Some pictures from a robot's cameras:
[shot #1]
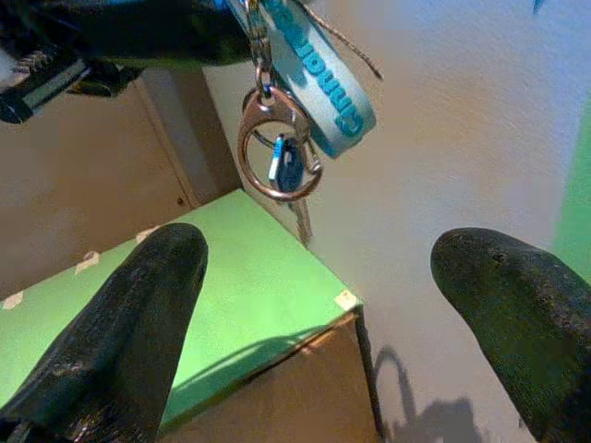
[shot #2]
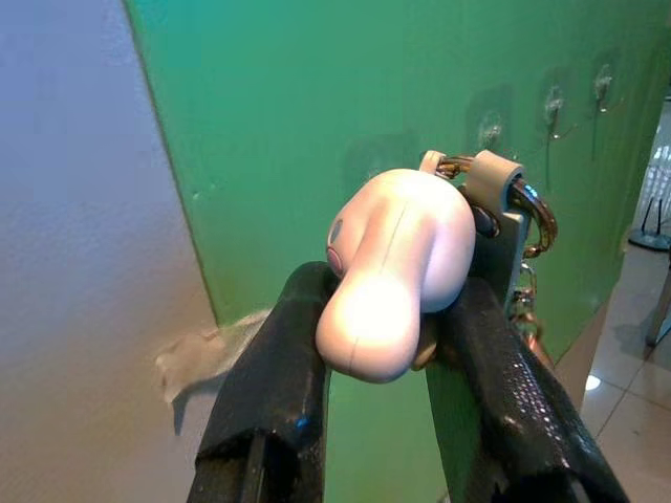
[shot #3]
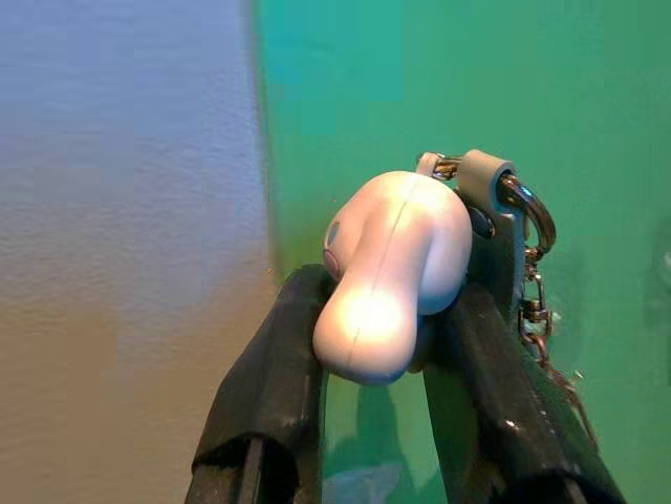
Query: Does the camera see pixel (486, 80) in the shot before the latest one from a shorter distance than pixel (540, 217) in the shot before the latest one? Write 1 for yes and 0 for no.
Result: 0
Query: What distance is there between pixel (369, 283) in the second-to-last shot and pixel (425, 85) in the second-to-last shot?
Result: Around 21.6 centimetres
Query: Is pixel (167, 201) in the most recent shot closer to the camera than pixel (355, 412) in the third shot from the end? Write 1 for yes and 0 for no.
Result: 1
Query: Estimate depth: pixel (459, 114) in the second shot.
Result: Around 28.1 centimetres
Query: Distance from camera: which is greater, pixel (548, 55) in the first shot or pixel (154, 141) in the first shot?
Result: Pixel (154, 141) in the first shot
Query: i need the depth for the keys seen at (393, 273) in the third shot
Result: Around 7.0 centimetres
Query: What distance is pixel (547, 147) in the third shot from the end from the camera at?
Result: Around 17.9 centimetres
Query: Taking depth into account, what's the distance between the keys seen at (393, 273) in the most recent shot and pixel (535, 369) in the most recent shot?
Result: Around 2.6 centimetres
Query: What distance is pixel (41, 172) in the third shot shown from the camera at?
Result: Around 11.2 centimetres
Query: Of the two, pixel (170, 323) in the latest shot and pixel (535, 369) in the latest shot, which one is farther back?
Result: Pixel (170, 323) in the latest shot
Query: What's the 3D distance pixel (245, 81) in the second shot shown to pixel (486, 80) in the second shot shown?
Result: Around 18.4 centimetres
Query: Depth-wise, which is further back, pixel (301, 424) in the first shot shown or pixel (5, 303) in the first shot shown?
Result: Pixel (5, 303) in the first shot shown
